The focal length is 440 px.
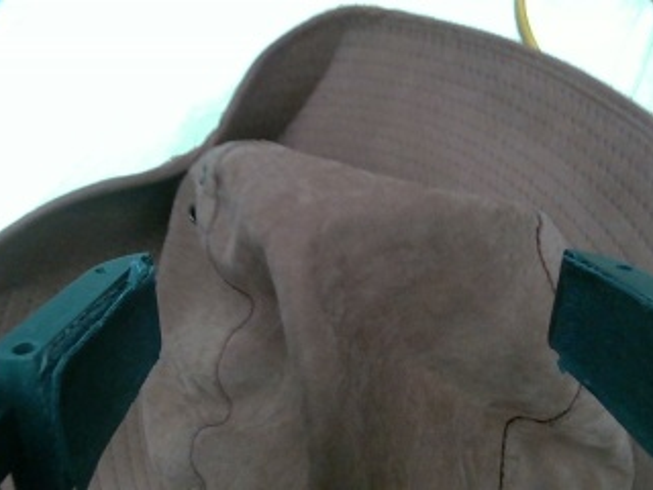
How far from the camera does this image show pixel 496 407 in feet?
0.455

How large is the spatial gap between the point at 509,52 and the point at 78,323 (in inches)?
8.85

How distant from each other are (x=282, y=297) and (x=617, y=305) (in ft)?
0.220

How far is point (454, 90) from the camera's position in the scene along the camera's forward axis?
23.3 centimetres

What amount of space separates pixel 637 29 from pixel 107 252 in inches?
12.19

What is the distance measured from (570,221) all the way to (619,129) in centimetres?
4.6

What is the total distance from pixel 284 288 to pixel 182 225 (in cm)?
9.2

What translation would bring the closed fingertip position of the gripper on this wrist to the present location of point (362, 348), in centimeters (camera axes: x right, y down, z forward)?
(0.4, 2.0, 0.3)

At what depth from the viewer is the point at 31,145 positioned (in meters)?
0.264

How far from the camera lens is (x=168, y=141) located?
25.7 centimetres

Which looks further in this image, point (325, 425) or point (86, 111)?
point (86, 111)

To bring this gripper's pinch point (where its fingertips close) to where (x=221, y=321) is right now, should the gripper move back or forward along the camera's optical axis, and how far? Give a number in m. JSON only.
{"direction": "forward", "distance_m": 0.046}

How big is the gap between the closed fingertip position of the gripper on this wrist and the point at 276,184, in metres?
0.032

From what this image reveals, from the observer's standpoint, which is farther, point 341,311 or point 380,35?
point 380,35

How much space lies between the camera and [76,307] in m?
0.070

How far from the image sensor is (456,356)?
0.133m

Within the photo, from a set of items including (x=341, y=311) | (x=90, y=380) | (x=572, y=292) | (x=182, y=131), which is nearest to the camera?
(x=90, y=380)

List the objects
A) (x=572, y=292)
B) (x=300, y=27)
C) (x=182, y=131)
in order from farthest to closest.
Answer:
1. (x=182, y=131)
2. (x=300, y=27)
3. (x=572, y=292)

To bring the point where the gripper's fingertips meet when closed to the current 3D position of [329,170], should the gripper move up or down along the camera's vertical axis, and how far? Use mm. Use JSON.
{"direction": "up", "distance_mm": 28}

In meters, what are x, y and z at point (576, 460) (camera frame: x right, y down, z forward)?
(0.078, 0.068, 0.141)

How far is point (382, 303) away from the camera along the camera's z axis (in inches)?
4.75

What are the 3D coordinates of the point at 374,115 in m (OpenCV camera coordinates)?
(0.026, -0.070, 0.242)

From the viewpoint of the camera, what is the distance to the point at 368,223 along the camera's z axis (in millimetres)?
114

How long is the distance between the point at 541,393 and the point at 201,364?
109 millimetres

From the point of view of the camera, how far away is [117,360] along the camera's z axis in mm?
76

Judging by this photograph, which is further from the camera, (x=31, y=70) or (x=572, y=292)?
(x=31, y=70)

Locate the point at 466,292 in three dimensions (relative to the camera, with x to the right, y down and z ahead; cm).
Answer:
(4.0, 1.4, 12.9)
